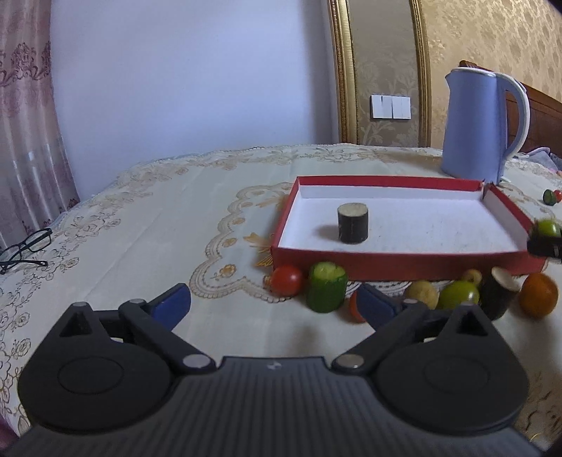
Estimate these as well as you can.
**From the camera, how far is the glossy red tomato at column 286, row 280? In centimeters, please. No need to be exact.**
21 centimeters

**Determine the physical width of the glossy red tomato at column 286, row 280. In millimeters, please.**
28 millimeters

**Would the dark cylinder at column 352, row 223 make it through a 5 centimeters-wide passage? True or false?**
True

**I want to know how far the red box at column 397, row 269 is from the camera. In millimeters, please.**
209 millimeters

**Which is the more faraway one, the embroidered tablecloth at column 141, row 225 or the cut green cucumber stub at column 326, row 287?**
The embroidered tablecloth

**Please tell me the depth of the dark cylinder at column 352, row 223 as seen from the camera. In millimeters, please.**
263 millimeters

